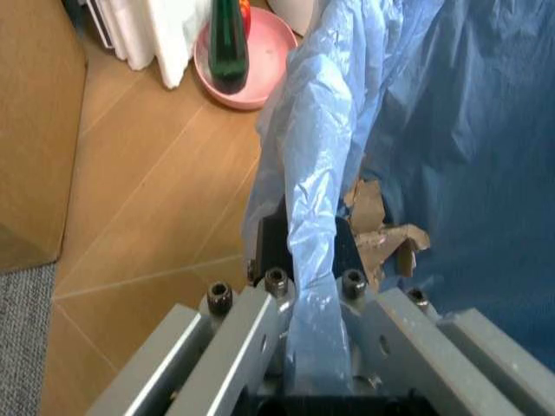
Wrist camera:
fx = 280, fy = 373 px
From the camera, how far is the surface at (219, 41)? 50.3cm
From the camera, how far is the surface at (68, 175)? 47.3cm
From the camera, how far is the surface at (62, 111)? 47.1cm
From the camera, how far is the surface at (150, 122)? 54.3cm
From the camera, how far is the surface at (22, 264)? 41.8cm
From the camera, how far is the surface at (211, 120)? 55.6cm
